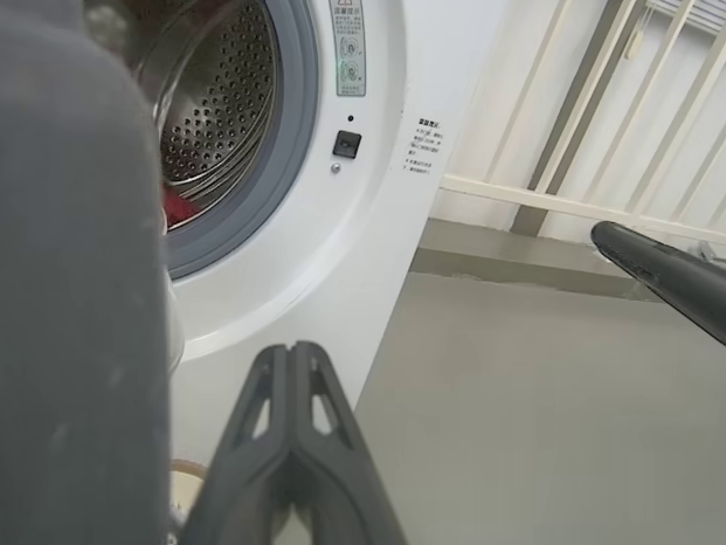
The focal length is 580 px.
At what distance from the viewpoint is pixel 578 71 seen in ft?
4.197

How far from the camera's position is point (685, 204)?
59.31 inches

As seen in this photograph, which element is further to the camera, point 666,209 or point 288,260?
point 666,209

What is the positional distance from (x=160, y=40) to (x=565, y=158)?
103.8 cm

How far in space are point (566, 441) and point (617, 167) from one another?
0.742m

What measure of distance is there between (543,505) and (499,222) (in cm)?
82.1

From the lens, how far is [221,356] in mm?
510

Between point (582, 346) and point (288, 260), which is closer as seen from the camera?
point (288, 260)

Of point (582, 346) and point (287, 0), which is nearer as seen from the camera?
point (287, 0)

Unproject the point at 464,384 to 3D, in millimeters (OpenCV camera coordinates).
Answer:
(177, 197, 1039)

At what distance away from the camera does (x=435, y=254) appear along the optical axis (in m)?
1.421

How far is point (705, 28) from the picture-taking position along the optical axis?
1270 millimetres

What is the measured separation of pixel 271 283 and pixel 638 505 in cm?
70.9

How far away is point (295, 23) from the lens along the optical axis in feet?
1.313

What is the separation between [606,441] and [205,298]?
31.60 inches

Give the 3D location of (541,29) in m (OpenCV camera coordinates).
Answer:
(0.372, -0.507, 1.218)

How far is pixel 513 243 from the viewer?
1520 millimetres

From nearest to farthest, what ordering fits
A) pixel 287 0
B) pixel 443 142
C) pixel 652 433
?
1. pixel 287 0
2. pixel 443 142
3. pixel 652 433

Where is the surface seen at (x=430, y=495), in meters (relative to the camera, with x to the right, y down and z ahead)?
(0.087, 0.292, 0.769)

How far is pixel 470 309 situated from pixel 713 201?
0.747m

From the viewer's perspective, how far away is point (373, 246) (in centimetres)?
50.6

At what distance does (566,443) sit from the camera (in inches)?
38.50

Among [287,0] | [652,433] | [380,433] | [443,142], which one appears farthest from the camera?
[652,433]
